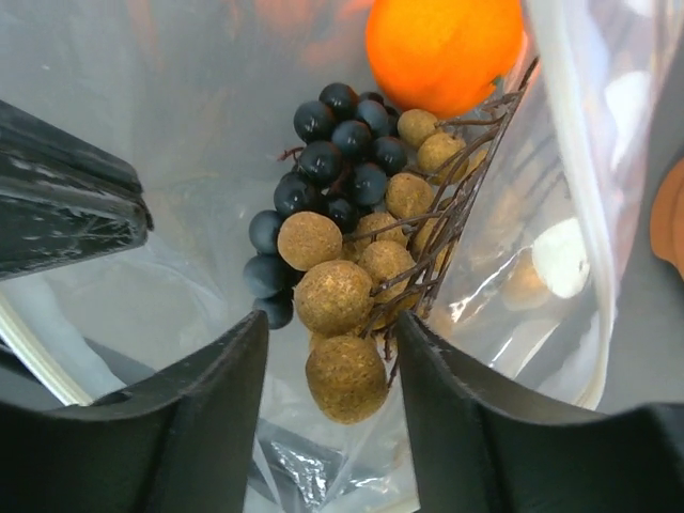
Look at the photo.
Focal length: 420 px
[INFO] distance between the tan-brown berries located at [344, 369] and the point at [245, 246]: 15.6 cm.
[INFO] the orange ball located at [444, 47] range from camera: 18.3 cm.
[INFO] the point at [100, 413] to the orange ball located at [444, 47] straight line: 18.7 cm.
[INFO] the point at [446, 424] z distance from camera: 7.8 cm.
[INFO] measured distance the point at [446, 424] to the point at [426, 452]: 2.0 cm.
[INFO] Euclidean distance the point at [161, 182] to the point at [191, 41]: 8.6 cm.
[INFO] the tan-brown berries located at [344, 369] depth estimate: 12.8 cm.
